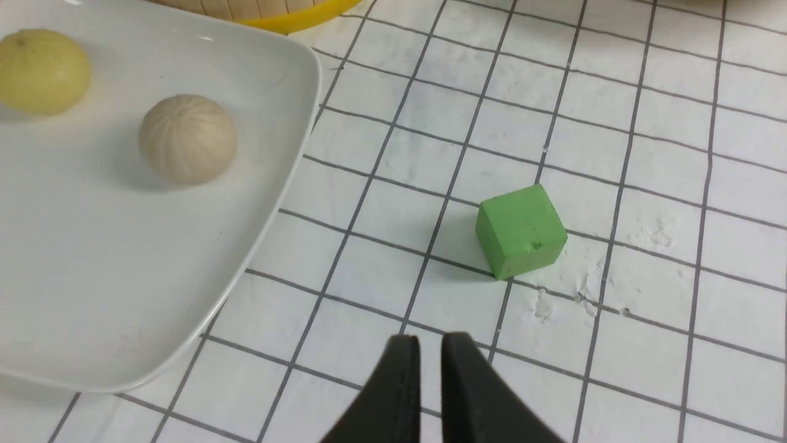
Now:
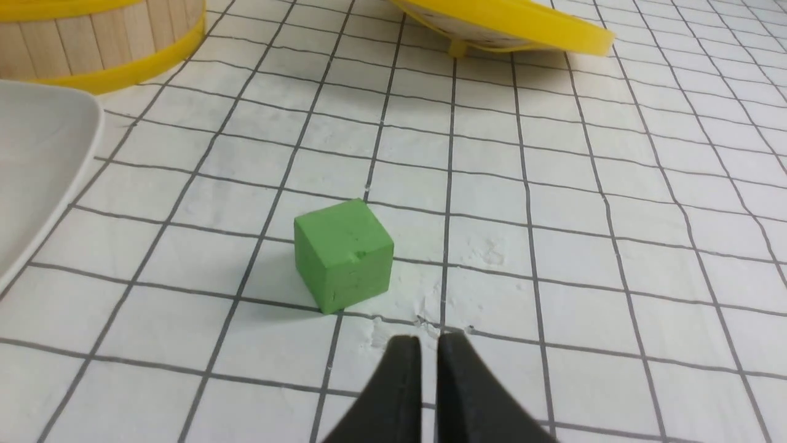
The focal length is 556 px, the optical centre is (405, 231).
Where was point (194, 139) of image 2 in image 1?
[392, 85]
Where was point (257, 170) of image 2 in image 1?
[445, 123]
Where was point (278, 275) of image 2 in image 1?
[460, 237]
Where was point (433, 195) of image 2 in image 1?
[609, 162]
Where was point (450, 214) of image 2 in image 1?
[624, 185]
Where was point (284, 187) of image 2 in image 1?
[468, 143]
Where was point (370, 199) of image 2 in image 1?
[546, 162]
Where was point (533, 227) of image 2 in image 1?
[708, 209]
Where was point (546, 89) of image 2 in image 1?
[759, 24]
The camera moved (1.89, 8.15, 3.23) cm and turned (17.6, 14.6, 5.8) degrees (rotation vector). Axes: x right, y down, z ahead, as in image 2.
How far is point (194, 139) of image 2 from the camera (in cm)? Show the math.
Match in image 1: (392, 85)
Lens distortion: small
With the camera's turn undone = (392, 85) rotated by (-17.6, -14.6, -5.8) degrees = (242, 267)
Shift in y = 267 - 139 = 128 px
Pixels from centre = 267 - 231 = 36 px
Depth = (focal length * move down - pixels from centre * move ahead) / shift = (556 * 8.15 - 36 * 3.23) / 128 = (4531.4 - 116.28) / 128 = 4415.12 / 128 = 34.5 cm
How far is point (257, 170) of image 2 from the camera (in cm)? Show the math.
Match in image 1: (445, 123)
Lens distortion: small
With the camera's turn undone = (445, 123) rotated by (-17.6, -14.6, -5.8) degrees = (299, 300)
Shift in y = 300 - 170 = 130 px
Pixels from centre = 300 - 231 = 69 px
Depth = (focal length * move down - pixels from centre * move ahead) / shift = (556 * 8.15 - 69 * 3.23) / 130 = (4531.4 - 222.87) / 130 = 4308.53 / 130 = 33.1 cm
